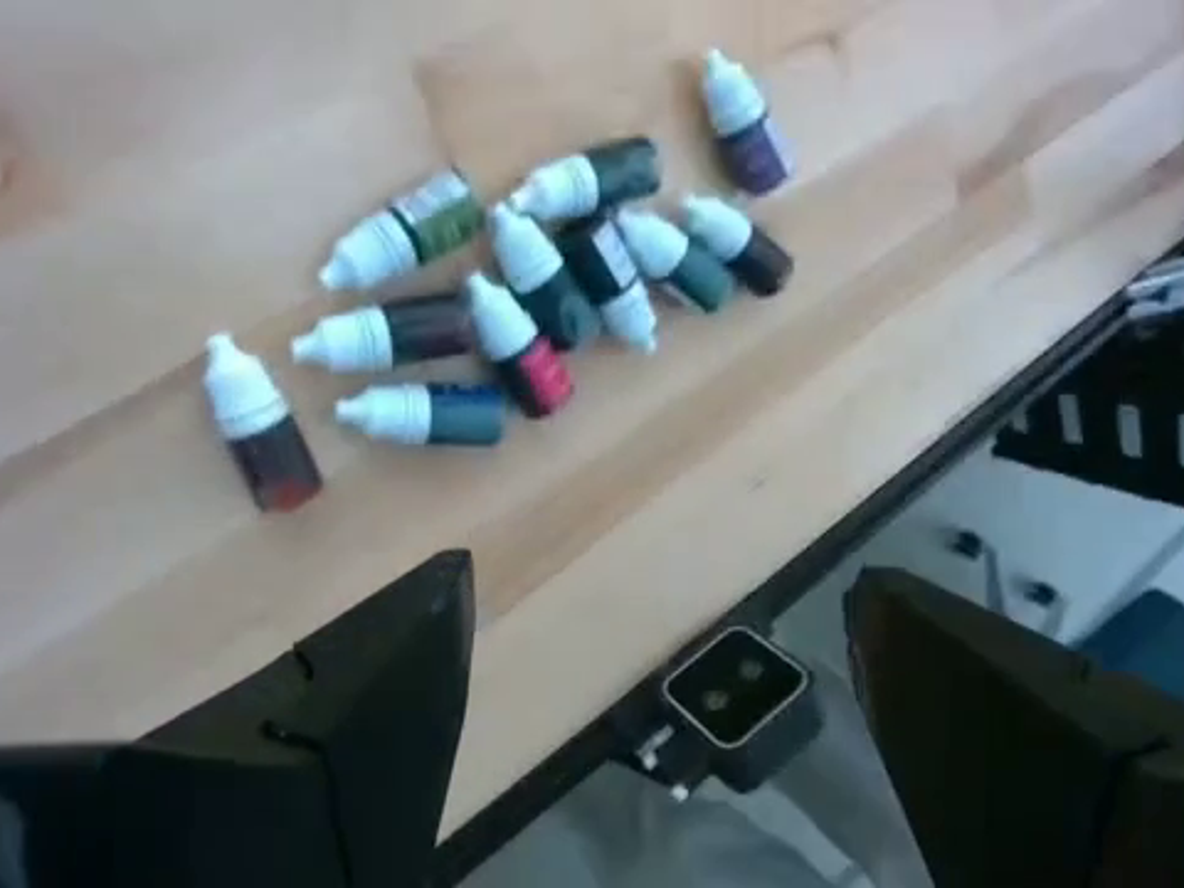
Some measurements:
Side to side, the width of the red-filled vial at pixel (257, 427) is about 1.7 cm.
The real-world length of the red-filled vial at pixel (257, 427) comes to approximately 4.9 cm.
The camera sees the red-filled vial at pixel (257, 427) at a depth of 20.7 cm.
